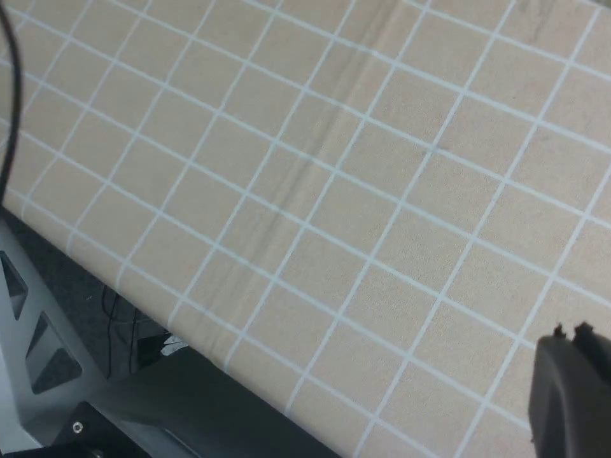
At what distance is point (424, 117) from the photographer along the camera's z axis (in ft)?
1.17

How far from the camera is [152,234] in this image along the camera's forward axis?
0.40 m

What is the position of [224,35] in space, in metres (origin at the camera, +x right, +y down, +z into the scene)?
(-0.056, -0.135, 0.412)

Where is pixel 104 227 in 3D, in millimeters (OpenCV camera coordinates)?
(-138, -1, 410)

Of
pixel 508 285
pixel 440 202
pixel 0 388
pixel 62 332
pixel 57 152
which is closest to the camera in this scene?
pixel 508 285

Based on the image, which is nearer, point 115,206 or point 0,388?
point 115,206

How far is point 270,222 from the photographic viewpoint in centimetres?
37.4

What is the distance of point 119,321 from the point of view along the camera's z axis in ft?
4.50

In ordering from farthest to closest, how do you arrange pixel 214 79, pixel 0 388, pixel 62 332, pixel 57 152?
pixel 62 332
pixel 0 388
pixel 57 152
pixel 214 79

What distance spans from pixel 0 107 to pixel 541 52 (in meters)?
0.39

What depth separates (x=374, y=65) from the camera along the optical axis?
1.225 ft

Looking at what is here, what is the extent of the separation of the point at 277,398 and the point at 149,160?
186mm

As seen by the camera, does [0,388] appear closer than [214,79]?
No

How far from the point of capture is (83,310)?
4.541ft

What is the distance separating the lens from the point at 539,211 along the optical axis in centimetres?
32.4

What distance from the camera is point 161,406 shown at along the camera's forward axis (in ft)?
2.04

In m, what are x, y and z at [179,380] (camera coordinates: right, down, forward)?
(-0.141, 0.171, 0.661)

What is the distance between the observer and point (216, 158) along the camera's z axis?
0.40m

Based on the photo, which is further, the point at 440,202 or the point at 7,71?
the point at 7,71

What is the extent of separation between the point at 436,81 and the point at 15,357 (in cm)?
42.3

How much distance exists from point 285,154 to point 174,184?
8.0cm

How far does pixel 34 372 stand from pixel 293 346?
0.32 meters

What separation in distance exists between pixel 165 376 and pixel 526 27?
0.52m
